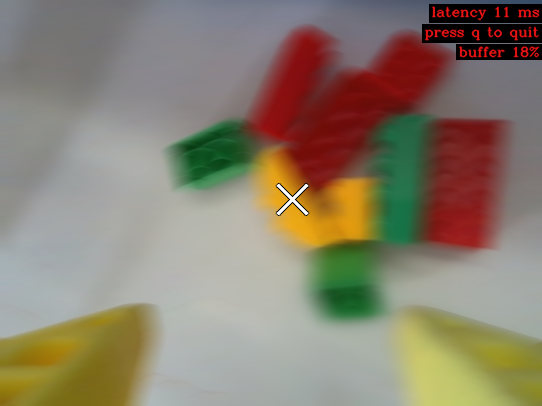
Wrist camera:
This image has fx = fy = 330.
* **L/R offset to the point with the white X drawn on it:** Right 1.0 centimeters
